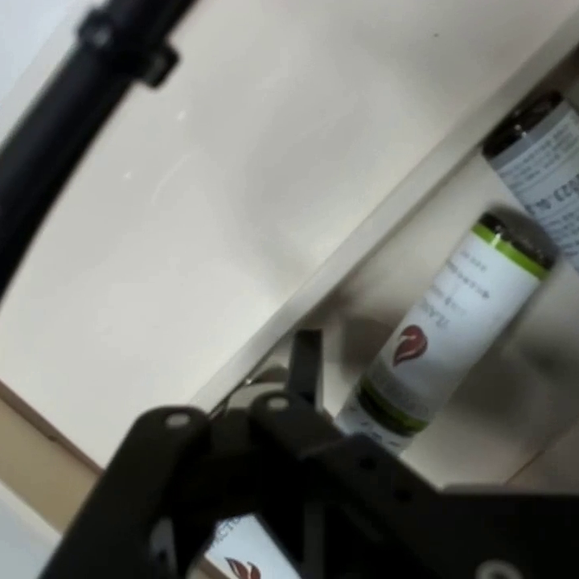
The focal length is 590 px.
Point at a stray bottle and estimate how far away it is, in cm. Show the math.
Position in the image: (497, 268)
Edges: (407, 314), (473, 364)
Size in pixels = √((473 - 407)² + (364 - 314)²) = 83 px
Real size ≈ 2.3 cm
Distance = focal length · real size / size in pixels = 590 · 2.3 / 83 = 16.3 cm
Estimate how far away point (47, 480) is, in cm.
18.8
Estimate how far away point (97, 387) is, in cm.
19.2
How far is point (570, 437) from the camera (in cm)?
18.2
